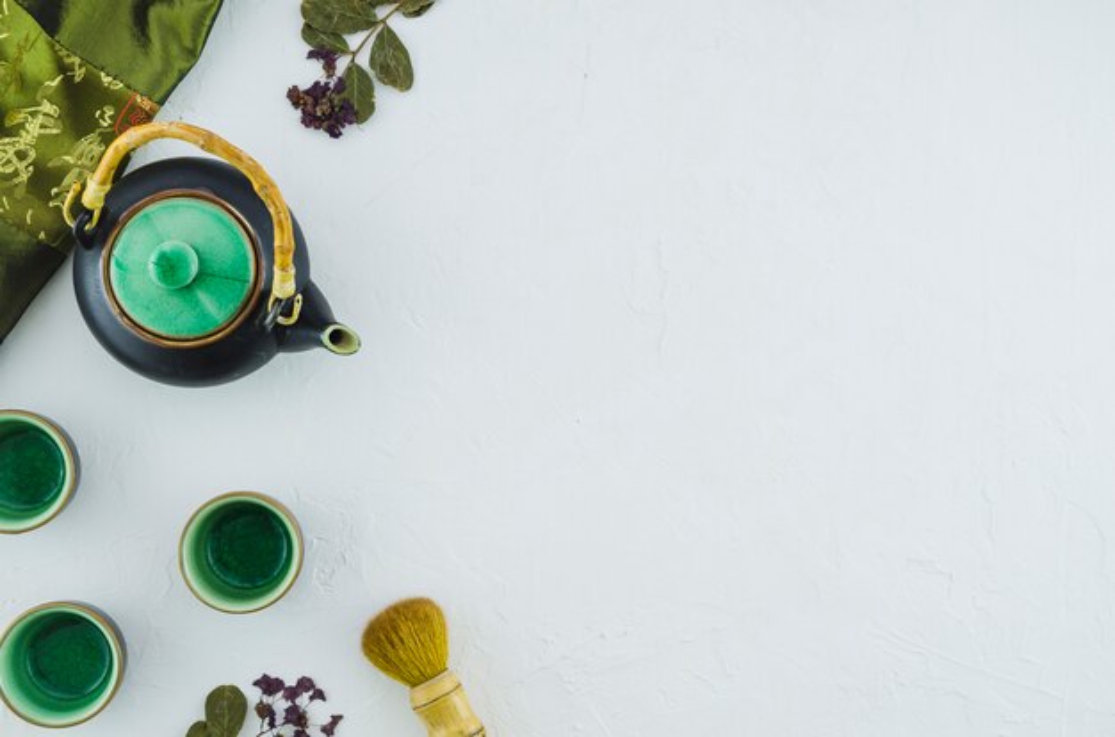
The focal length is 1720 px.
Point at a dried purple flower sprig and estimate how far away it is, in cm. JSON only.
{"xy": [325, 98], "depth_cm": 93.5}
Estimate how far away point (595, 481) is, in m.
0.945
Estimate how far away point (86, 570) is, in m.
0.925
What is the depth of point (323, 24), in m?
0.936
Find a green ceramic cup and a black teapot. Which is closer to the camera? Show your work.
Green ceramic cup: at (241, 552), depth ≈ 91.9 cm
Black teapot: at (193, 262), depth ≈ 83.4 cm
Compare the depths: 83.4 < 91.9
Answer: black teapot
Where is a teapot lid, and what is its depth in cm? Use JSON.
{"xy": [182, 267], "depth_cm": 83.3}
